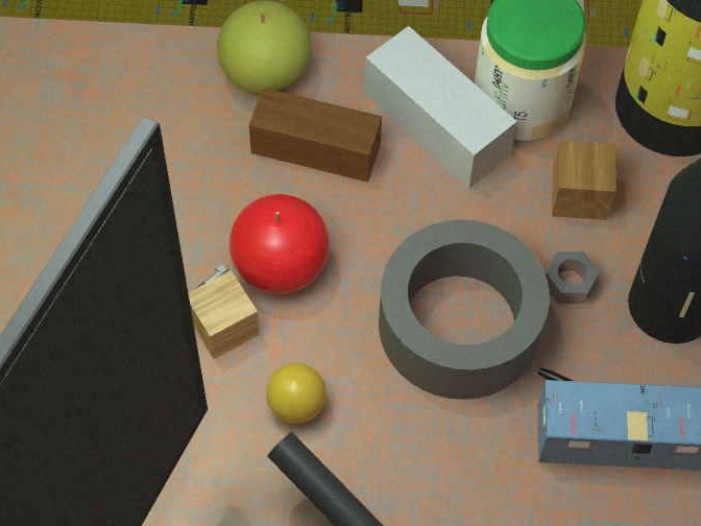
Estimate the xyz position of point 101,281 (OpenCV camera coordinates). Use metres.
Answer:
(-0.109, 0.008, 0.681)

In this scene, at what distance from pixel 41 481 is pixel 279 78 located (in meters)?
0.49

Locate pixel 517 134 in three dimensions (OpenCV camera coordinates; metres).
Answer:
(0.122, -0.094, 1.138)

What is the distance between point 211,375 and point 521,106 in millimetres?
289

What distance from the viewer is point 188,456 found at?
1030 millimetres

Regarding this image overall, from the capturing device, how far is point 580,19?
3.535 feet

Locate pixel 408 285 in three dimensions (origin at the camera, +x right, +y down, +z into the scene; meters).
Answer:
(0.039, 0.015, 1.043)

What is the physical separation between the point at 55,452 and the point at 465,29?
1.46m

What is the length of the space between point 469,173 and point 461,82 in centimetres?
6.6

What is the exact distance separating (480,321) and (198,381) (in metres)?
0.25

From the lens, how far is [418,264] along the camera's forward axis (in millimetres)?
1052

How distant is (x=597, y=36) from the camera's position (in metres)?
2.08

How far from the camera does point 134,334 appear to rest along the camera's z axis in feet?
2.47

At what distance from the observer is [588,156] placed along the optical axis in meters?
1.10

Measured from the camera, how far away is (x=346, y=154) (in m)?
1.11

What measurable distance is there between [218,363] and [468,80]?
0.27 m

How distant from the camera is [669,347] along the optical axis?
1074mm

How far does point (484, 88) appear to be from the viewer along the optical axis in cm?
111.8
